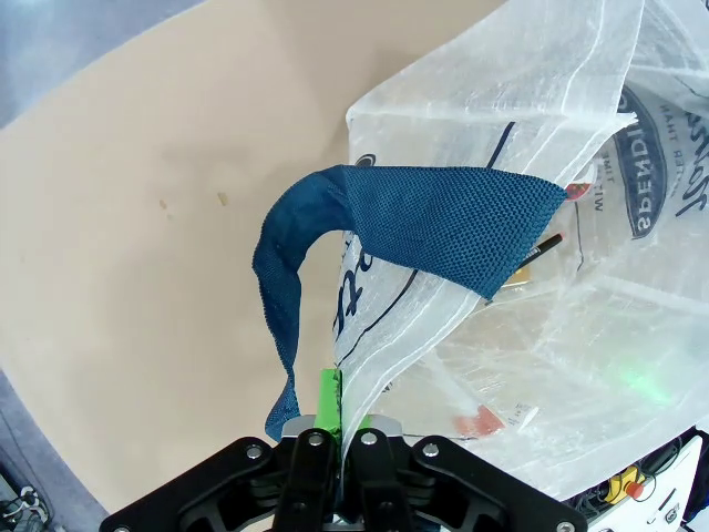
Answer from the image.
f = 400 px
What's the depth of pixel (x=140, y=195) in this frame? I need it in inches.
Roughly 13.2 inches.
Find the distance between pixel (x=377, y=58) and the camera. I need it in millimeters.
Roughly 332 millimeters from the viewpoint.
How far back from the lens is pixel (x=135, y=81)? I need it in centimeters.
I'd estimate 30.4 centimeters.
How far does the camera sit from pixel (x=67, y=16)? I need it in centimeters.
Somewhere near 68.0 centimeters.
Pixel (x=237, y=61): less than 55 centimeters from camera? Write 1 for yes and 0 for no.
1
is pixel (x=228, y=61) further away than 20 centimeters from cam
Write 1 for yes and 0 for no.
1
